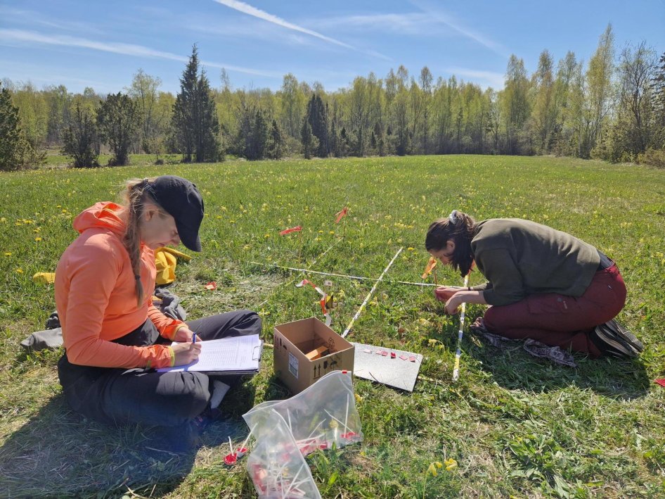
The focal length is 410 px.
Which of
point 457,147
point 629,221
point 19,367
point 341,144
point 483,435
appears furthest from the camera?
point 457,147

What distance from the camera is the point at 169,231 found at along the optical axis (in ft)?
8.38

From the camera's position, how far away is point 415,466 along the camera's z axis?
240 cm

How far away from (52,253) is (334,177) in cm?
1040

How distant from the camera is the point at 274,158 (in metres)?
42.5

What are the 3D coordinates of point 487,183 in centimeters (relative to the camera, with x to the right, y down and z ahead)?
(581, -248, 1522)

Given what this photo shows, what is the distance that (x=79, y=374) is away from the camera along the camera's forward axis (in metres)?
2.59

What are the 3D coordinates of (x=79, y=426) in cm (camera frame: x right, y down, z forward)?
(-166, 116, 267)

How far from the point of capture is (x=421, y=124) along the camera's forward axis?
72.1 m

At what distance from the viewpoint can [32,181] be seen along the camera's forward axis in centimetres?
1200

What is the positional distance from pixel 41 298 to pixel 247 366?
10.1 feet

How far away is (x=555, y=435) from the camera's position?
2676 millimetres

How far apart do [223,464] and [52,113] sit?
84.0 metres

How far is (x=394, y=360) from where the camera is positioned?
11.5ft

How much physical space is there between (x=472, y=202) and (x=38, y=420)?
10399 mm

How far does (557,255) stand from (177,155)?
1822 inches

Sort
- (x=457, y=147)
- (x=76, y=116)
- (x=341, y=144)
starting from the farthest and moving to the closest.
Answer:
1. (x=457, y=147)
2. (x=341, y=144)
3. (x=76, y=116)

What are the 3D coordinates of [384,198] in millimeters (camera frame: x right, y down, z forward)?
(1401, -1354, 10859)

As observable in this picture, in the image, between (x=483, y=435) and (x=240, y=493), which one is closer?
(x=240, y=493)

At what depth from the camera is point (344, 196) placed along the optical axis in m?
10.9

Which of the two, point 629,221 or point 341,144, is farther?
point 341,144

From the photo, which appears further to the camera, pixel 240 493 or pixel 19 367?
pixel 19 367

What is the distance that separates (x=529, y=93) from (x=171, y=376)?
74.1 meters
